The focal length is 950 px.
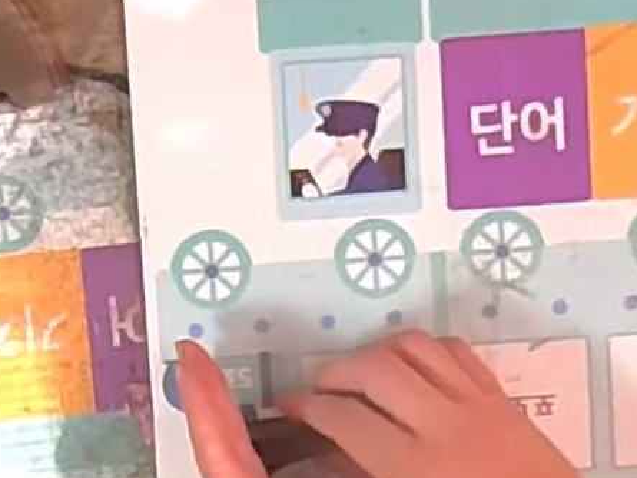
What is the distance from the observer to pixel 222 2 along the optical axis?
0.48m

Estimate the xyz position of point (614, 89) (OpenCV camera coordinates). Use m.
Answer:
(0.143, -0.072, 0.514)

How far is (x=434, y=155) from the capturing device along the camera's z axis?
1.643ft

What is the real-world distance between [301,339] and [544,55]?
0.19 meters

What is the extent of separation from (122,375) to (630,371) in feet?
0.85

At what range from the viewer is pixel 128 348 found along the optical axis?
0.48 meters

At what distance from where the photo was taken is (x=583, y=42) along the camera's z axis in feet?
1.68

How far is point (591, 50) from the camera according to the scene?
514 millimetres

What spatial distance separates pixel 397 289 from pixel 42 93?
8.07 inches

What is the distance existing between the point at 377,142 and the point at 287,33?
0.231 feet

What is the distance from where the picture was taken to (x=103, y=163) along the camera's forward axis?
1.581ft

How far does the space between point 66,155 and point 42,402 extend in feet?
0.42

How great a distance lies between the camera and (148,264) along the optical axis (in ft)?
1.57

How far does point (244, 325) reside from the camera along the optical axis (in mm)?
487

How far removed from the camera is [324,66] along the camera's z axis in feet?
1.62

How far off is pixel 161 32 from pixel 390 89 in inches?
4.64

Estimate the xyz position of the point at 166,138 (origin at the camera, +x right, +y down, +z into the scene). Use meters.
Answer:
(-0.077, -0.050, 0.477)

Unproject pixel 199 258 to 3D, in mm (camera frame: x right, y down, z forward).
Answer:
(-61, 10, 482)
